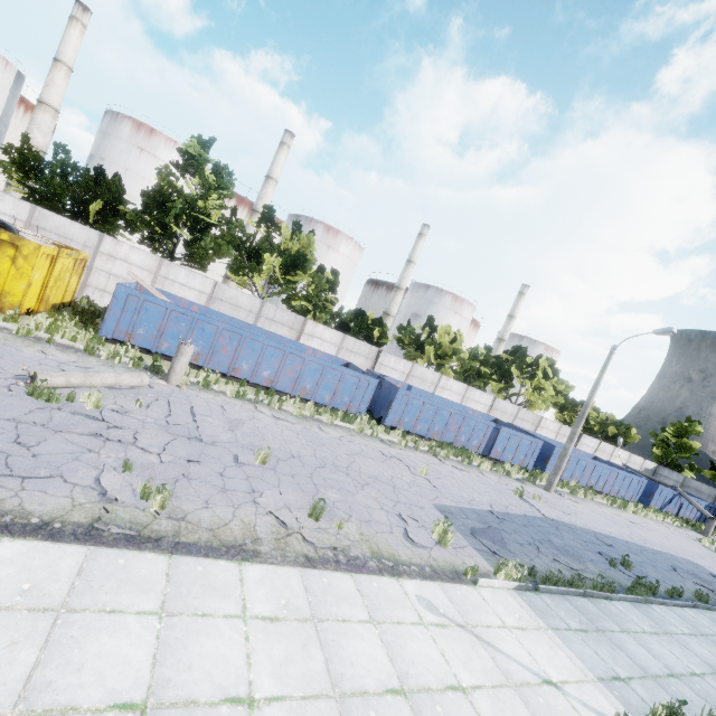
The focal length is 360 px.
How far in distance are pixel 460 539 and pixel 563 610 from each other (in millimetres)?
2532

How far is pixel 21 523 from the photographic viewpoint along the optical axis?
15.3ft

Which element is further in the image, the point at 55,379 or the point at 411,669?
the point at 55,379

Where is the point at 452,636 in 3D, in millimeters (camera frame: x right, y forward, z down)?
(1548, 5863, 4553)

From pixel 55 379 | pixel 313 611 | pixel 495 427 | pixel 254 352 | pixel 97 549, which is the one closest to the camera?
pixel 97 549

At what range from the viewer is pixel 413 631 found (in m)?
5.61

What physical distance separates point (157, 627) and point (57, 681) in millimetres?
946

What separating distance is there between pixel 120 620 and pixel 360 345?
70.8 feet

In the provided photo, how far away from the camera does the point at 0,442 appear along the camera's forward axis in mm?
5891

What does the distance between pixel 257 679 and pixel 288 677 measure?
1.18 ft

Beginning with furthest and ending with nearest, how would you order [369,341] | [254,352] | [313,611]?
1. [369,341]
2. [254,352]
3. [313,611]

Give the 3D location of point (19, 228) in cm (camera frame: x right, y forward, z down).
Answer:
(-1328, 1405, -507)

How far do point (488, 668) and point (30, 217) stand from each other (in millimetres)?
24330

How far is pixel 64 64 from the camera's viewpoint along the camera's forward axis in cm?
3888

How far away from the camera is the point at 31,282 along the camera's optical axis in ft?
40.9

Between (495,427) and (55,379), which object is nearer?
(55,379)

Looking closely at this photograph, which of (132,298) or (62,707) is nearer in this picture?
(62,707)

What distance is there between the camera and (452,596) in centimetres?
691

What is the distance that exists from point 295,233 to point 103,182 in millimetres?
12015

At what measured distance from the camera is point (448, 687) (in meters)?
4.86

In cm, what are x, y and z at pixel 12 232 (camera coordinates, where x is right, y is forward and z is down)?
(-1196, 1241, -436)

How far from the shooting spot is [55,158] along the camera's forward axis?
21125 millimetres

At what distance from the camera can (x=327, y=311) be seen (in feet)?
103
